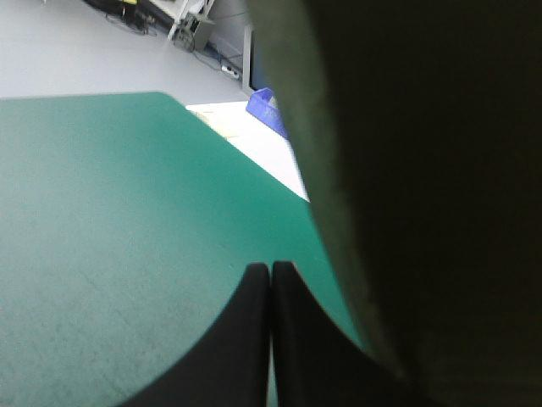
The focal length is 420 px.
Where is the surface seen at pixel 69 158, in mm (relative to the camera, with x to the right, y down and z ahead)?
(-256, -32, 547)

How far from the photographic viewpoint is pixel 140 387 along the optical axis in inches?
14.25

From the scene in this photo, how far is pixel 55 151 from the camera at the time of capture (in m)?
0.54

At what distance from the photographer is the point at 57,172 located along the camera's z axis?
51.2 cm

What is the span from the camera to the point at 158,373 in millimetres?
376

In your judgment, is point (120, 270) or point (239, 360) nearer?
point (239, 360)

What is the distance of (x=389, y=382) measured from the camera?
6.4cm

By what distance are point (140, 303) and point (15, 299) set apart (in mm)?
110

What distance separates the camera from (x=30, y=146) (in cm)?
52.4

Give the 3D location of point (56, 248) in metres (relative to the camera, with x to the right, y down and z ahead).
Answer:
(-0.213, 0.066, 0.427)

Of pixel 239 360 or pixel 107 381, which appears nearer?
pixel 239 360

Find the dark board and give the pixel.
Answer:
(423,170)

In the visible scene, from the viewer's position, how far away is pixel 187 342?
412mm

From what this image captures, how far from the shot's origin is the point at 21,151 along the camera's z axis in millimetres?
507

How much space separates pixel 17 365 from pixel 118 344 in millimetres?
82

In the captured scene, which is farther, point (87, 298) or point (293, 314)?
point (87, 298)

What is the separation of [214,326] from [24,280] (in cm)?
37.0
